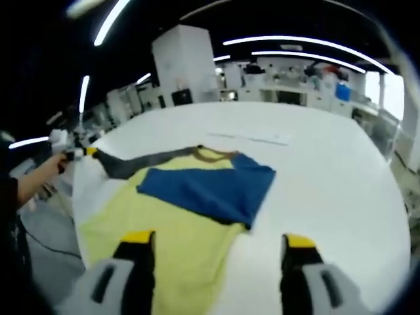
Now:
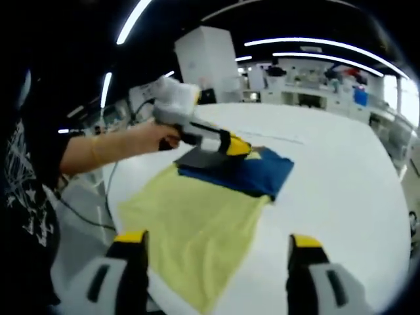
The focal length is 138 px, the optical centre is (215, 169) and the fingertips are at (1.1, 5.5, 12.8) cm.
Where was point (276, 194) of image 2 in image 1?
[253, 219]
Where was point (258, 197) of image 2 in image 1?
[230, 223]
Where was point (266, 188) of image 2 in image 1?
[239, 212]
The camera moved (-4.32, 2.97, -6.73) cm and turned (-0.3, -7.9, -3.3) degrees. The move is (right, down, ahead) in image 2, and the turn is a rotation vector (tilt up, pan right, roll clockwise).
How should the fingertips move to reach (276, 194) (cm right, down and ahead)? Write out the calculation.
Same point in image 1: (253, 219)
Lens distortion: small
Corrected for the turn = (253, 219) rotated by (0.3, 7.9, 3.3) degrees = (271, 223)
Shift in y = 223 - 194 = 29 px
Pixels from centre = 223 - 169 = 54 px
Depth = (focal length · move down - pixels from centre · move ahead) / shift = (138 · 2.97 - 54 · (-6.73)) / 29 = (409.86 - (-363.42)) / 29 = 773.28 / 29 = 26.7 cm
Right of the camera ≈ 12.8 cm
Down from the camera ≈ 5.2 cm
From the fingertips = (right, down, depth) - fingertips = (12.8, 5.2, 26.7) - (1.1, 5.5, 12.8) = (11.7, -0.3, 13.9) cm
Between the fingers? no
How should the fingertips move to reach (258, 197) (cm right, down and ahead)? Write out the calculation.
Same point in image 1: (230, 223)
Lens distortion: small
Corrected for the turn = (230, 223) rotated by (0.3, 7.9, 3.3) degrees = (246, 225)
Shift in y = 225 - 197 = 28 px
Pixels from centre = 225 - 169 = 56 px
Depth = (focal length · move down - pixels from centre · move ahead) / shift = (138 · 2.97 - 56 · (-6.73)) / 28 = (409.86 - (-376.88)) / 28 = 786.74 / 28 = 28.1 cm
Right of the camera ≈ 9.2 cm
Down from the camera ≈ 5.8 cm
From the fingertips = (right, down, depth) - fingertips = (9.2, 5.8, 28.1) - (1.1, 5.5, 12.8) = (8.1, 0.3, 15.3) cm
Between the fingers? no
